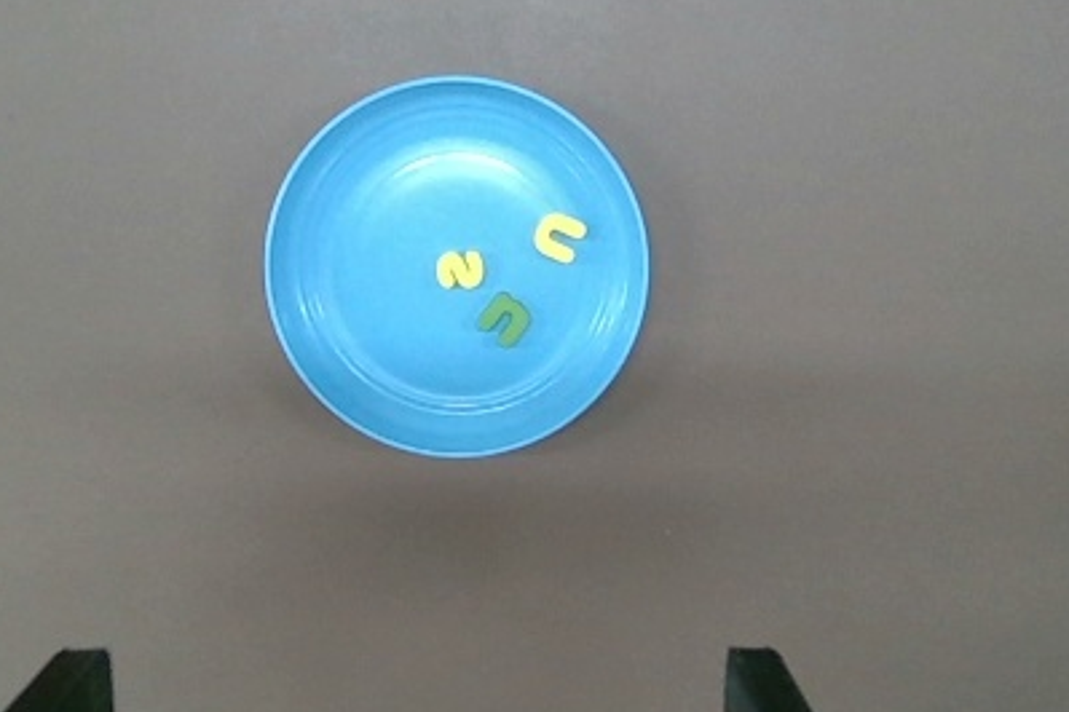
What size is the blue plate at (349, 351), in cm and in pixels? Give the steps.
Real size ≈ 19.8 cm
Edges: (263, 269), (649, 269)
Size in the image = 649 − 263 = 386 px
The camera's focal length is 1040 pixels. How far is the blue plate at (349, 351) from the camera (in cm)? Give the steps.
Depth = focal length × real size ÷ size in the image = 1040 × 19.8 ÷ 386 = 53.3 cm
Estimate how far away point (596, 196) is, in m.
0.54
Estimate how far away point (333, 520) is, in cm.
57.7
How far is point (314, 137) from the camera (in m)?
0.53
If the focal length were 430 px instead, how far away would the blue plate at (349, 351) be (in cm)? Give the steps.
Depth = focal length × real size ÷ size in the image = 430 × 19.8 ÷ 386 = 22.1 cm
